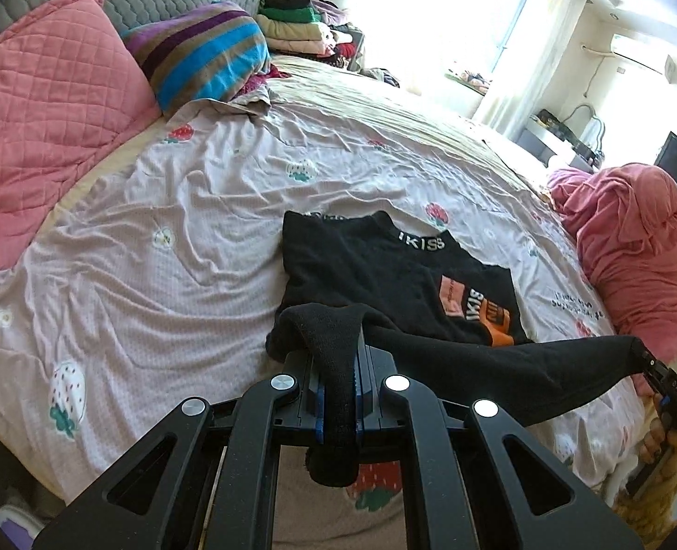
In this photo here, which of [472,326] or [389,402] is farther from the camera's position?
[472,326]

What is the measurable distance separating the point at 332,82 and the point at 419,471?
1.392 meters

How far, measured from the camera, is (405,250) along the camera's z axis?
0.432 meters

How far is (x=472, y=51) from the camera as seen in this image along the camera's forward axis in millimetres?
2106

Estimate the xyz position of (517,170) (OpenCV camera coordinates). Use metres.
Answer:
(0.843, -0.477, 1.087)

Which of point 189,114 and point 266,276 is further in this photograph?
point 189,114

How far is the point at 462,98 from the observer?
7.643 feet

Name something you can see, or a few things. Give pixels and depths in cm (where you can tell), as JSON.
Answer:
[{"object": "bed sheet", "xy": [198, 222], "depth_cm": 34.9}, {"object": "pink quilted pillow", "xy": [50, 116]}, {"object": "striped pillow", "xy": [208, 51], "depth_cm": 50.1}, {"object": "rumpled pink blanket", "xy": [636, 241]}]

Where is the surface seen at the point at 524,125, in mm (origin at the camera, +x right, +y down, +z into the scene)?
(2075, -1625, 2354)

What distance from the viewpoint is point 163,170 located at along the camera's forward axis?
0.386 metres

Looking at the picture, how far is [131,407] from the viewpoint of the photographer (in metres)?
0.176

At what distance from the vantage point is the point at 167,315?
0.247 meters

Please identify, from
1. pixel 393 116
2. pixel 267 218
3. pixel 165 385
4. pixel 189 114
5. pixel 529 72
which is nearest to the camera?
pixel 165 385

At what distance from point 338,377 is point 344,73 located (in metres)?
1.700

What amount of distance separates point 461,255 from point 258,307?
35.4 centimetres

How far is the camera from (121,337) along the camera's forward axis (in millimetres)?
215

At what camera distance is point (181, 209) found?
33.1cm

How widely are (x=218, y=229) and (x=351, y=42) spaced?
2407 millimetres
